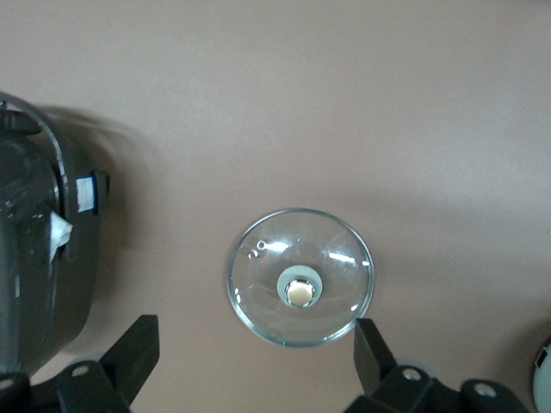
Guess how far the point at 269,146 is from the lens. I need it in centimetres.
52.6 cm
What's the camera's distance to the point at 135,13, in centimetres?
50.0 cm
depth from camera for the lid
I need it in centimetres. Answer NOT_FOUND if you can't see it.
56.0 cm
